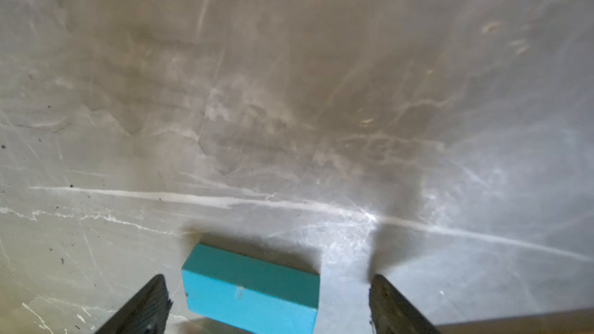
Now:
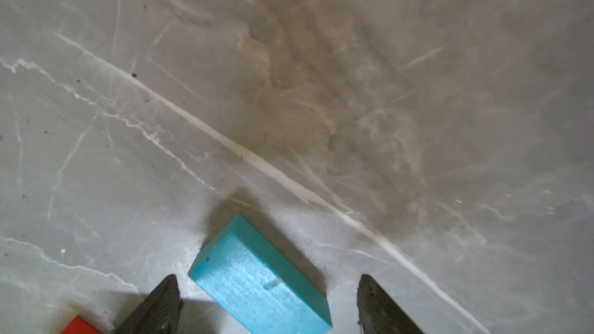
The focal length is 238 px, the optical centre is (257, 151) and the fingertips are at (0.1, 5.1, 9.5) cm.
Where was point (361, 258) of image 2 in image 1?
[313, 231]
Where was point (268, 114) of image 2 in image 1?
[147, 157]
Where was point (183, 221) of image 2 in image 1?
[171, 263]
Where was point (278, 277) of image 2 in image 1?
[240, 287]
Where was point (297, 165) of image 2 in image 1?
[197, 182]
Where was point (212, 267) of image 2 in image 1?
[194, 299]
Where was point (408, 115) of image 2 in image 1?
[240, 75]
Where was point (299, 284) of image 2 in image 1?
[265, 282]
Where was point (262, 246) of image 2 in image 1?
[221, 261]
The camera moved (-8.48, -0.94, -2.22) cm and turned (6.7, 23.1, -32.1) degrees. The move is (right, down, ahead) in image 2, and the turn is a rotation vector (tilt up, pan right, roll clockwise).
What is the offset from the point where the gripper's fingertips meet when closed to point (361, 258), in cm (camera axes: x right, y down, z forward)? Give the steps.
Match in image 1: (313, 231)
Lens distortion: small
With the camera's turn undone = (313, 231) rotated by (-6.7, -23.1, 32.1) degrees = (157, 257)
Disparity in x = 157 - 361 = -204 px
Pixels from centre = 157 - 257 = -100 px
Depth = (focal length × move right - pixels from centre × move ahead) / disparity = (238 × (-8.48) - (-100) × (-2.22)) / (-204) = (-2018.24 - 222) / (-204) = -2240.24 / (-204) = 11.0 cm
Right of the camera ≈ 4.8 cm
Down from the camera ≈ 4.6 cm
From the fingertips = (right, down, depth) - fingertips = (4.8, 4.6, 11.0) - (0.1, 5.1, 9.5) = (4.7, -0.5, 1.5) cm
Between the fingers? no
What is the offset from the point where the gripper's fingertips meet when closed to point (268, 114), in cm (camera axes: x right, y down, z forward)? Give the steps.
Match in image 1: (147, 157)
Lens distortion: small
With the camera's turn undone = (147, 157) rotated by (-6.7, -23.1, 32.1) degrees = (13, 79)
Disparity in x = 13 - 268 = -255 px
Pixels from centre = 13 - 257 = -244 px
Depth = (focal length × move right - pixels from centre × move ahead) / disparity = (238 × (-8.48) - (-244) × (-2.22)) / (-255) = (-2018.24 - 541.68) / (-255) = -2559.92 / (-255) = 10.0 cm
Right of the camera ≈ 0.4 cm
Down from the camera ≈ -1.4 cm
From the fingertips = (right, down, depth) - fingertips = (0.4, -1.4, 10.0) - (0.1, 5.1, 9.5) = (0.3, -6.5, 0.5) cm
Between the fingers? no
